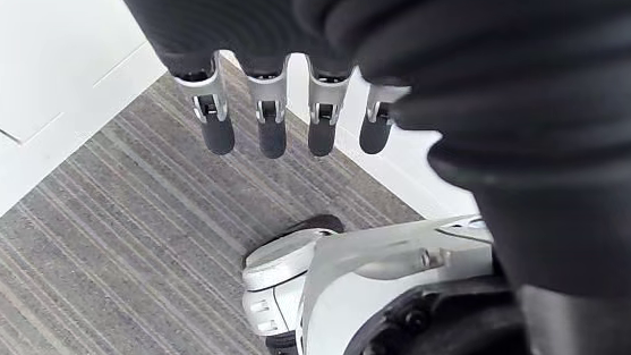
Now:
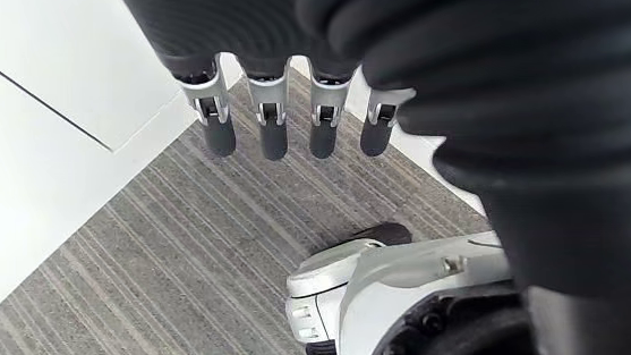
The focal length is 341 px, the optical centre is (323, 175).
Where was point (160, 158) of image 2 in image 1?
[81, 151]
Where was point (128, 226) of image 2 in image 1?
[44, 225]
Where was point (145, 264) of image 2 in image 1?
[64, 267]
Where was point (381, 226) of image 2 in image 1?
[315, 218]
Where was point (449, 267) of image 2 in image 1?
moved
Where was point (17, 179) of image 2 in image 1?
out of view
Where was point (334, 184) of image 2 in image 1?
[269, 178]
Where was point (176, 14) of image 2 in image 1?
on the gripper
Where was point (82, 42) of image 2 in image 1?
out of view
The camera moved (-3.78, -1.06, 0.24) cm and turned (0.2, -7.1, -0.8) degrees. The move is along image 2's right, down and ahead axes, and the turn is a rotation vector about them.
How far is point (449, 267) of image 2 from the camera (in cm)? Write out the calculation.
Same point in image 1: it moved, so can't triangulate
Depth: about 13.4 cm
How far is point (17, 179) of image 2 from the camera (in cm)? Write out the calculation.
Same point in image 1: out of view, so can't triangulate
Depth: about 46.3 cm
